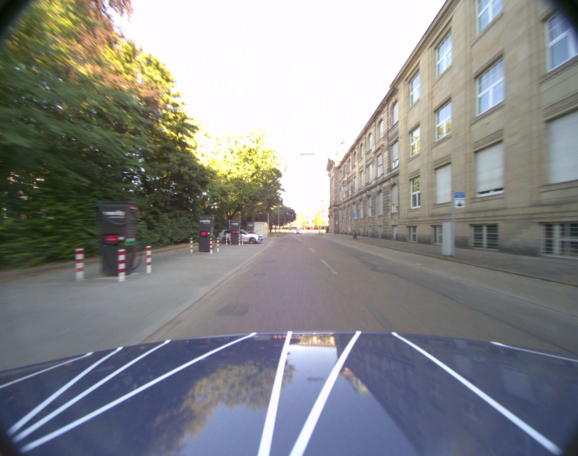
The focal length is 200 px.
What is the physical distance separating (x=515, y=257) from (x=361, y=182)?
2482 centimetres

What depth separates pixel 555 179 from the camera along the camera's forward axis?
8.11m

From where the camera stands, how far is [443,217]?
45.3 feet

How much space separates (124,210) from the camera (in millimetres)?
6077

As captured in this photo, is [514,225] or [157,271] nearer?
[157,271]

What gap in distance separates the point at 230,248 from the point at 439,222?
15.6 metres

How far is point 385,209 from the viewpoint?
23.0 meters

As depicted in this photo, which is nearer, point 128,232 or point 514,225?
point 128,232

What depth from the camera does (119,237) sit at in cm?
610

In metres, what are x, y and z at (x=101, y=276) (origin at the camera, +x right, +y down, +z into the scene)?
(-6.44, 1.57, 6.92)

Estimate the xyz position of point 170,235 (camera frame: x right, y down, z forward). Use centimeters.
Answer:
(-871, 38, 1483)

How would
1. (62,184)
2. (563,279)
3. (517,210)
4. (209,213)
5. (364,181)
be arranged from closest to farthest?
1. (563,279)
2. (62,184)
3. (517,210)
4. (209,213)
5. (364,181)

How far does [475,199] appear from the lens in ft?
38.2

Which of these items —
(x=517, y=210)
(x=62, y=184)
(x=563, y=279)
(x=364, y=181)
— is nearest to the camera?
(x=563, y=279)

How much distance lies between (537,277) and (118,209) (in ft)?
42.6

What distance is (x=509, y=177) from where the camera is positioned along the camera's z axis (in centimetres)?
950

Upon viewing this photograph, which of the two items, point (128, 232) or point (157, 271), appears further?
point (157, 271)

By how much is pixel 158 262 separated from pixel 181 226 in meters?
6.68

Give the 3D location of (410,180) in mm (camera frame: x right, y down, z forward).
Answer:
(10748, -4396, 18102)

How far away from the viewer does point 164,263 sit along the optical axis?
9408mm

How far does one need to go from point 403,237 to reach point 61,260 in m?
22.2

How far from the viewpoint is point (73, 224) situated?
796 centimetres

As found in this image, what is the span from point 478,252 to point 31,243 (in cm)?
1990
